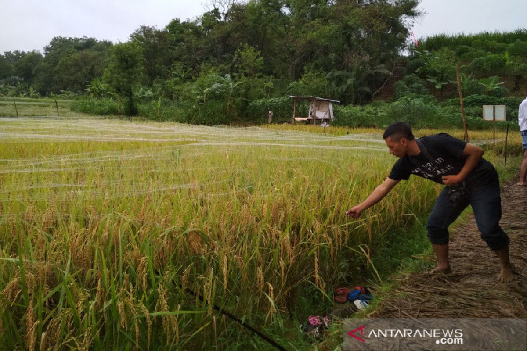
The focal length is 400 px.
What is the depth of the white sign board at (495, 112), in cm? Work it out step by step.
Edges: (482, 113), (506, 113)
Real size: about 37.7 cm
Apparent size = 506 - 482 = 24 px
Distance = focal length * real size / apparent size = 400 * 37.7 / 24 = 628.3 cm
